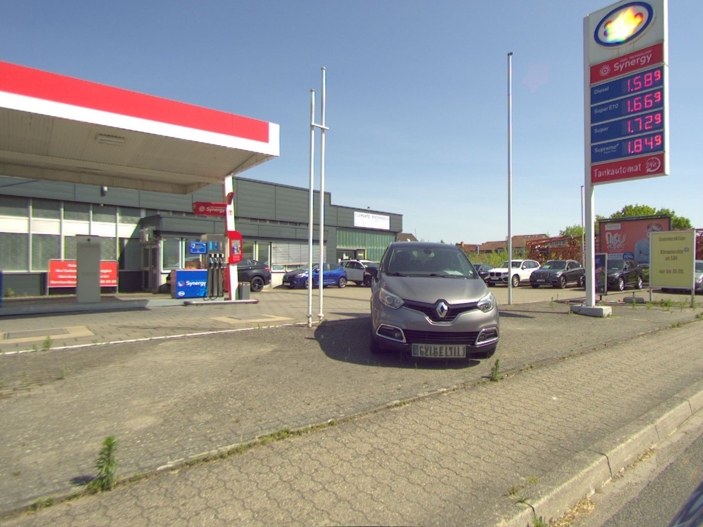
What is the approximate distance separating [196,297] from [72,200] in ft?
31.9

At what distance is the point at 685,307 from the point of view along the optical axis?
1187 centimetres

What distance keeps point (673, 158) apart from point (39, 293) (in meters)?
22.2

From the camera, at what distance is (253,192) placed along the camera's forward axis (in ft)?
84.4

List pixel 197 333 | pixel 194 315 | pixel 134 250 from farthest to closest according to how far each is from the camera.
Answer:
pixel 134 250 → pixel 194 315 → pixel 197 333

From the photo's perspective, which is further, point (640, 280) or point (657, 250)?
point (640, 280)

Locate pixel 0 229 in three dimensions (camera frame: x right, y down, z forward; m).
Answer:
(-13.85, -1.31, 17.91)

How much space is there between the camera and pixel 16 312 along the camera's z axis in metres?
11.3

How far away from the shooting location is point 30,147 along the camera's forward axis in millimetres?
11357

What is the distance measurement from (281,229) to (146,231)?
7.01 meters

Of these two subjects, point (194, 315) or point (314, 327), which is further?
point (194, 315)

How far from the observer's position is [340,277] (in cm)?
2543

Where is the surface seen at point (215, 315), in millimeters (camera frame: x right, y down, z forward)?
(-3298, 1218, 10851)

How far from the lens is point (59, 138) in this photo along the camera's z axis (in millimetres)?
10904

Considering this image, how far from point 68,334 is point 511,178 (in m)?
10.9

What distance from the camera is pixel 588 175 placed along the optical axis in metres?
10.5

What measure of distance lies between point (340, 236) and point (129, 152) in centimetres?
1985

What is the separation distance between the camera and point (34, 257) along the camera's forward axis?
1869 centimetres

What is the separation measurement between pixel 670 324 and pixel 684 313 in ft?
8.44

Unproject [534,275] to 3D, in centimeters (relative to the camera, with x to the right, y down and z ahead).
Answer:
(1045, 66, 2441)

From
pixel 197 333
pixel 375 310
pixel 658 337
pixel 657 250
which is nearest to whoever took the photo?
pixel 375 310

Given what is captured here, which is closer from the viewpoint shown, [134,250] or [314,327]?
[314,327]

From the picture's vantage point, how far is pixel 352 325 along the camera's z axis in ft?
26.7
